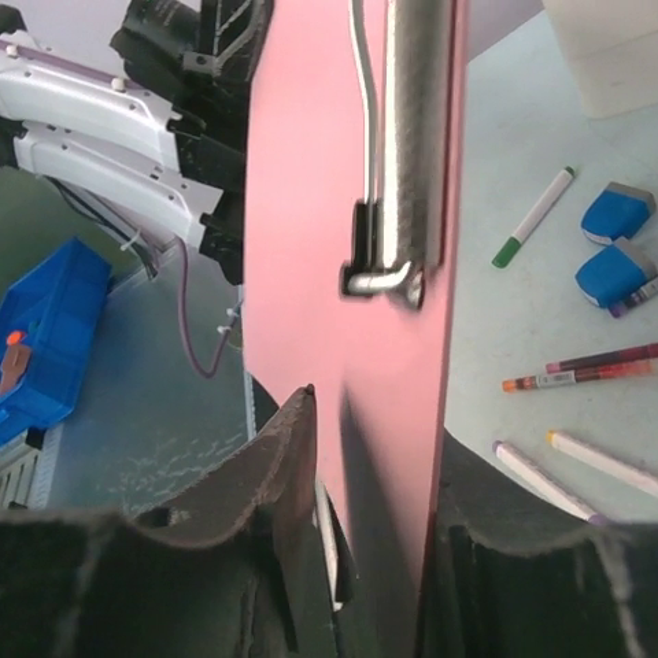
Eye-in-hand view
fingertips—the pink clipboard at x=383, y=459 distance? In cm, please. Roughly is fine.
I estimate 4 centimeters.
